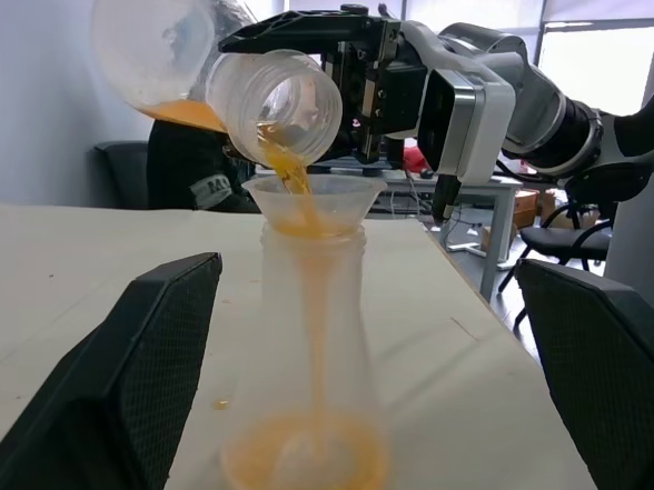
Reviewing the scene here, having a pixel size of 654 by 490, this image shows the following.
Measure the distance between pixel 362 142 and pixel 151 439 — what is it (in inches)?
6.91

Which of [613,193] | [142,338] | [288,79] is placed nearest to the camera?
[142,338]

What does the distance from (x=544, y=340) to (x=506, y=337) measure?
285 mm

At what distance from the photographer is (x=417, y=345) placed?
33.2cm

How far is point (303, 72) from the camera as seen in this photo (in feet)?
0.568

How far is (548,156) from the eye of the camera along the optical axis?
0.327 m

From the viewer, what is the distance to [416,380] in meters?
0.283

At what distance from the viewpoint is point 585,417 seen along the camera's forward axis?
73 millimetres

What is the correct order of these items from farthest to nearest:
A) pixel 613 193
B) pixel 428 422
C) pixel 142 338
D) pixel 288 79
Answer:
1. pixel 613 193
2. pixel 428 422
3. pixel 288 79
4. pixel 142 338

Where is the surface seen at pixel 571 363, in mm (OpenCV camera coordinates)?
(43, 21, 76)

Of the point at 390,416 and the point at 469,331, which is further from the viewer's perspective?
the point at 469,331

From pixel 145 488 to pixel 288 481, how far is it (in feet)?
0.483

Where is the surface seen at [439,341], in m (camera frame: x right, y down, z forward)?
(0.087, 0.075, 0.337)

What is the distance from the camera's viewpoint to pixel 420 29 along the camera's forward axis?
0.211 metres

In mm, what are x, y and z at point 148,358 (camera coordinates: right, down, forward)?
(-26, 17, 64)

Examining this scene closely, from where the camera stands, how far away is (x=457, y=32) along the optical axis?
0.973 feet

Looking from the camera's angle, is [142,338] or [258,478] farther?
[258,478]

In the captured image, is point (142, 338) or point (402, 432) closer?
point (142, 338)

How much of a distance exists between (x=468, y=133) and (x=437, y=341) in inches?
7.75

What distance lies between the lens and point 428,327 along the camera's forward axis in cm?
36.2

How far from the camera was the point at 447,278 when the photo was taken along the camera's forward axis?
47.4cm

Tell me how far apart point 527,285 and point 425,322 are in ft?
0.935
